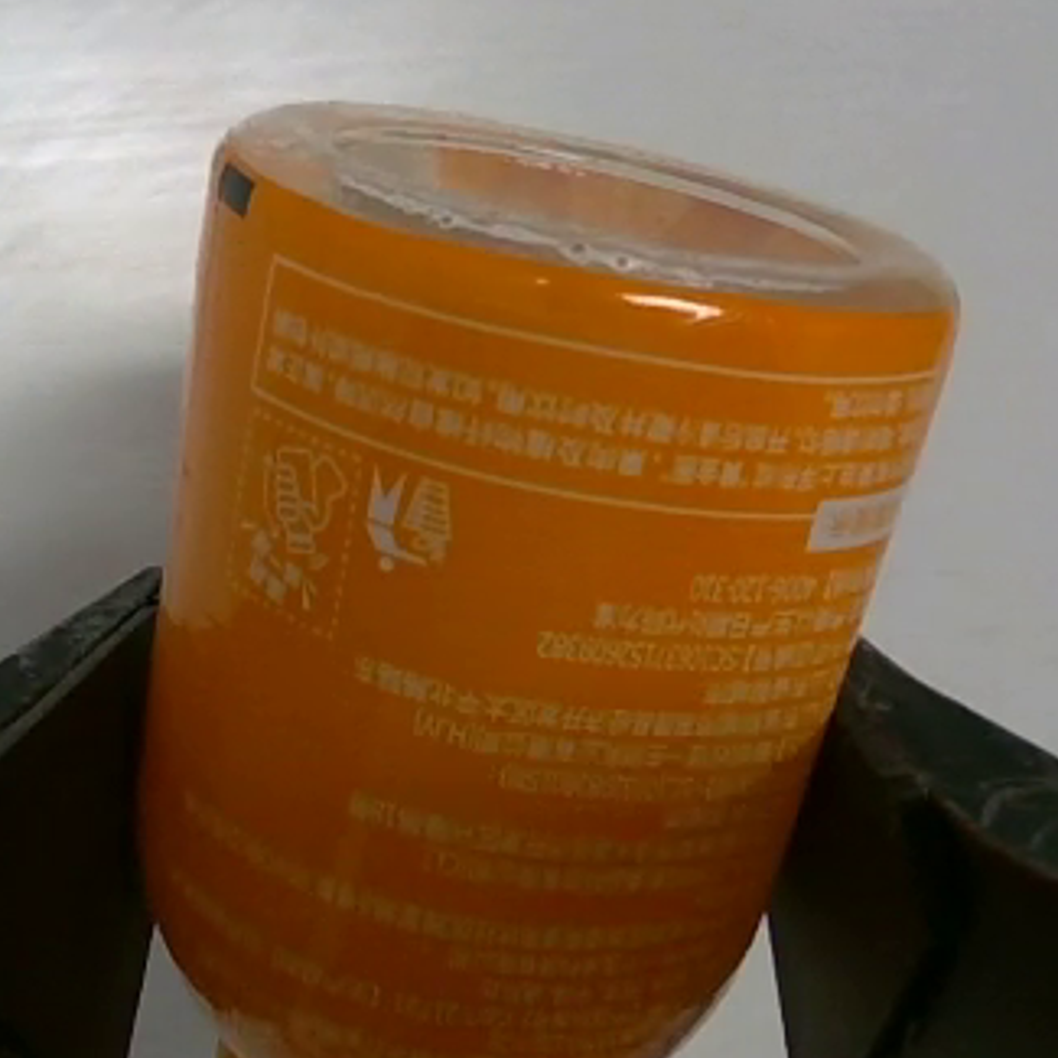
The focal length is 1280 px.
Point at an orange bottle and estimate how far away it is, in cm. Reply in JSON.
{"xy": [555, 431], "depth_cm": 8.3}
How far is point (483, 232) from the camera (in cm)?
8.4
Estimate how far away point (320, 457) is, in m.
0.088
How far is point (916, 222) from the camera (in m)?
0.280
